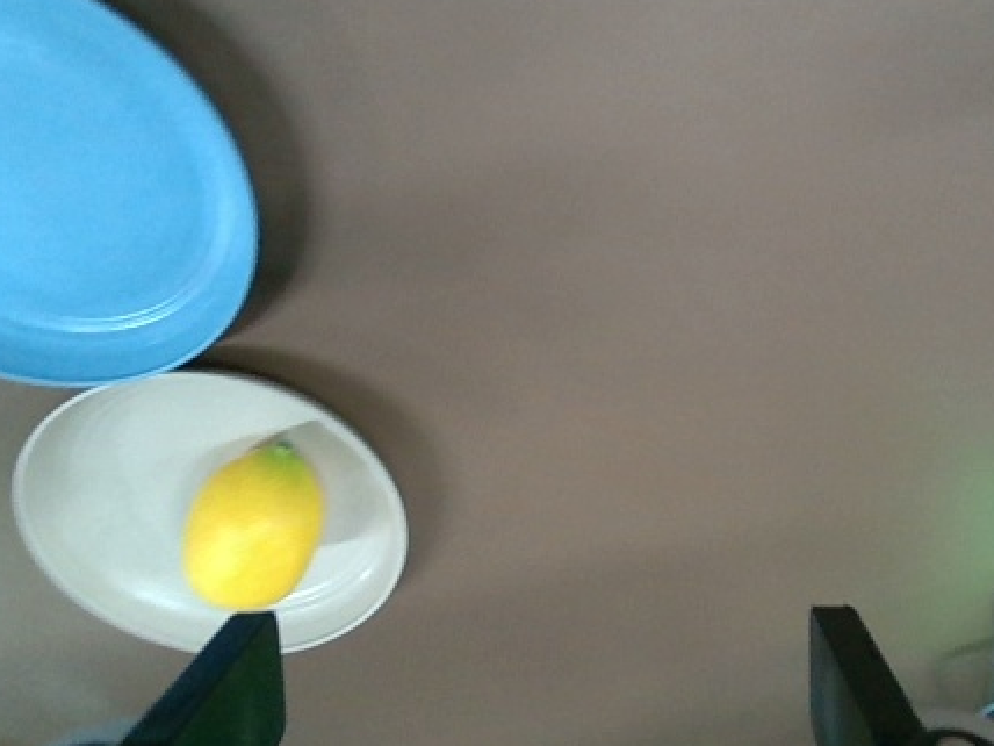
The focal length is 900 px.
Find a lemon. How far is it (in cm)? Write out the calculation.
Position in the image: (254, 528)
Edge pixels: (216, 602), (294, 446)
Size in pixels = √((294 − 216)² + (602 − 446)²) = 174 px
Real size ≈ 8.2 cm
Depth = focal length × real size / size in pixels = 900 × 8.2 / 174 = 42.4 cm
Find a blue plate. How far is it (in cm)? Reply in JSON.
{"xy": [56, 203], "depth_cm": 37.9}
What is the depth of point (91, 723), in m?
0.617
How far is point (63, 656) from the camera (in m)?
0.573
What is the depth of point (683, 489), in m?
0.498
